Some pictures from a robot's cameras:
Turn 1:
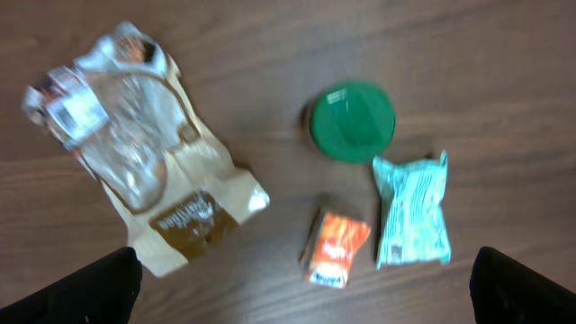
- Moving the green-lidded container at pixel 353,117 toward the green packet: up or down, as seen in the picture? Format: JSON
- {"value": "down"}
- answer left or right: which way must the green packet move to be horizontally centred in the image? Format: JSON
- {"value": "left"}
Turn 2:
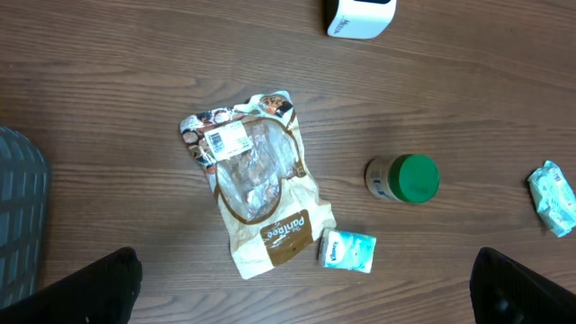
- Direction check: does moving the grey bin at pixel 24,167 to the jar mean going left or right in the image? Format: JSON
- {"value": "right"}
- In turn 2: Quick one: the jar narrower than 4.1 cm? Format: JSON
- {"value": false}
